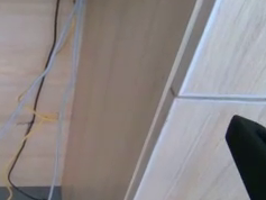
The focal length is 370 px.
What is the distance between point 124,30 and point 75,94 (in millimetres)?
397

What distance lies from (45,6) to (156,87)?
45.0cm

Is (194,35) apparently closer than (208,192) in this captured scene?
Yes

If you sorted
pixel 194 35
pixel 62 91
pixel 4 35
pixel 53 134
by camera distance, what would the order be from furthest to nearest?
pixel 53 134
pixel 62 91
pixel 4 35
pixel 194 35

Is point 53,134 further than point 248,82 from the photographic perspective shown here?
Yes

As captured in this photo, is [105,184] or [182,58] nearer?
[182,58]

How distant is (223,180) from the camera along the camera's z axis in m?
0.466

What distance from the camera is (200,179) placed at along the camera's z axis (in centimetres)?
45.5

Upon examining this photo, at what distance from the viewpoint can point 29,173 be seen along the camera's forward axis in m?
1.086

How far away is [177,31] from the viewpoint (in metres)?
0.358

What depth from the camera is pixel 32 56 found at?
832 mm

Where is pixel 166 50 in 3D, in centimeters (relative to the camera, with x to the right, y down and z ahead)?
(3.1, -4.6, 38.2)

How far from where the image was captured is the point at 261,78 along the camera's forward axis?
1.302ft

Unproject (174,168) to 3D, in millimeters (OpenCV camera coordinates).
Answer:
(46, 79, 435)

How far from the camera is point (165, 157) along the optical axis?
42.0 centimetres

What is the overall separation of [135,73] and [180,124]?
10.6 cm

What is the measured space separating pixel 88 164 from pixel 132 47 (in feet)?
1.032

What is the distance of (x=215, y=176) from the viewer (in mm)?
458

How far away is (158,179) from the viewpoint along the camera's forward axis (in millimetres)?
442

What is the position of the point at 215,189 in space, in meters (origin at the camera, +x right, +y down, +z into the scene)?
(0.101, 0.112, 0.475)

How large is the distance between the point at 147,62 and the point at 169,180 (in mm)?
140

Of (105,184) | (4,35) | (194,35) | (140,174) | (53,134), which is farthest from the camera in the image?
(53,134)

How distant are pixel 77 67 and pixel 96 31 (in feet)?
0.654
